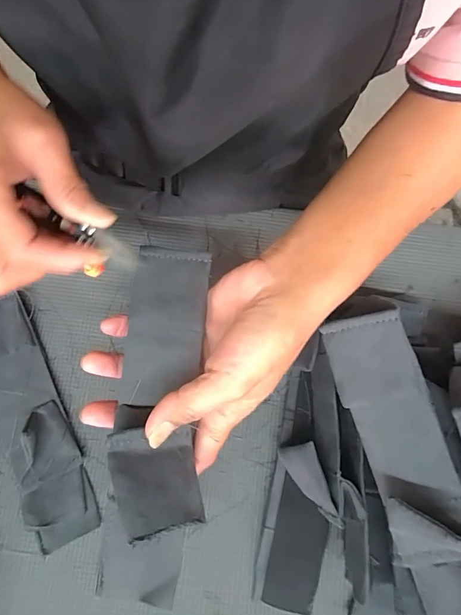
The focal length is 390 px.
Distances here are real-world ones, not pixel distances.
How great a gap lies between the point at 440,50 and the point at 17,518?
0.420 m

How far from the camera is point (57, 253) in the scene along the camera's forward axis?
0.183 m

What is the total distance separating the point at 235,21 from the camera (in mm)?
152

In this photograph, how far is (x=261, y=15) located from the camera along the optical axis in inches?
5.95

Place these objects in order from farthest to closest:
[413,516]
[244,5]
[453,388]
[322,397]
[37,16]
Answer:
[322,397] → [453,388] → [413,516] → [37,16] → [244,5]

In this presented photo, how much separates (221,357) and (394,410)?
0.118 meters

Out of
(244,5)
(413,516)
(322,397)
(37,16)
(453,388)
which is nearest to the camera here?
(244,5)

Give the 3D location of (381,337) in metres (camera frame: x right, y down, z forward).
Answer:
(0.087, 0.017, 0.233)

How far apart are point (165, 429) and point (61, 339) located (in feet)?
0.532

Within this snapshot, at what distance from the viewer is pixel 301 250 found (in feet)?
0.691

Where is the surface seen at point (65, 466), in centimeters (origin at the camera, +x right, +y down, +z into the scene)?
(-12.4, 11.8, 28.2)

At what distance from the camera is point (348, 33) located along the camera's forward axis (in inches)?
6.66

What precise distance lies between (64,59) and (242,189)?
15.8 cm

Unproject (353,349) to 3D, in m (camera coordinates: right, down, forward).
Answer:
(0.073, 0.025, 0.238)

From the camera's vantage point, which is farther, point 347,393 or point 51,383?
point 51,383

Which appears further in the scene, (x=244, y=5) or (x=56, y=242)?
(x=56, y=242)

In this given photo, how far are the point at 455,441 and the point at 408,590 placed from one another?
0.337 feet

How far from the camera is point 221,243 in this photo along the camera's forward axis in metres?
0.343

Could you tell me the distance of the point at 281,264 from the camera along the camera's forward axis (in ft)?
0.685

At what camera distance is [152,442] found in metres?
0.196

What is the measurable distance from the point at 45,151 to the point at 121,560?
0.719ft

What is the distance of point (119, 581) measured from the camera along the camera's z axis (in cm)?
20.9
